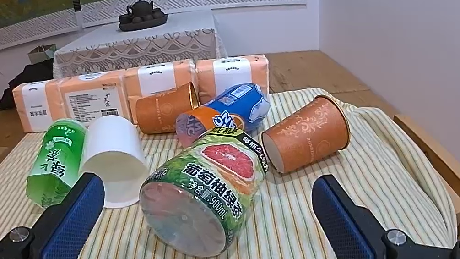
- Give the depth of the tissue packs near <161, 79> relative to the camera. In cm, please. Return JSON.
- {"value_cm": 42.9}
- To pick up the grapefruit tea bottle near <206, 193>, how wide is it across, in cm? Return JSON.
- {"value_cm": 7.3}
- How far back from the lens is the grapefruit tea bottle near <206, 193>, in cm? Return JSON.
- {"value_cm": 18.5}
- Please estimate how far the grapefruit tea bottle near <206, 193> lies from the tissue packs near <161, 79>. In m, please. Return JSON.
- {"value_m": 0.270}
